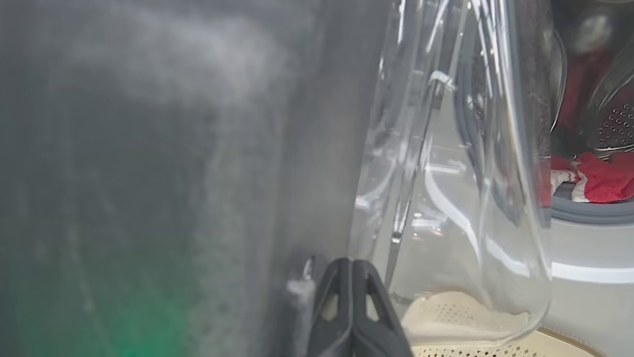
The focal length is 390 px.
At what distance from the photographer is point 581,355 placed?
44.0cm

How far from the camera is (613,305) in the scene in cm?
42.6

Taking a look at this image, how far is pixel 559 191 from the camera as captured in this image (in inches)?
16.89

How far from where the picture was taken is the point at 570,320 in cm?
46.3

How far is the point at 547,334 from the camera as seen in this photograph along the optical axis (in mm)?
472

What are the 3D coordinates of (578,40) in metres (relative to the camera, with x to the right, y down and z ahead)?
(0.415, -0.220, 0.605)

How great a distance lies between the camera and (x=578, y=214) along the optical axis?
0.42 m

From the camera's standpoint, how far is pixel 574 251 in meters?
0.43

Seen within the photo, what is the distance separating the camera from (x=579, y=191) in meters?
0.42

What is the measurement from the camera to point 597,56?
603mm
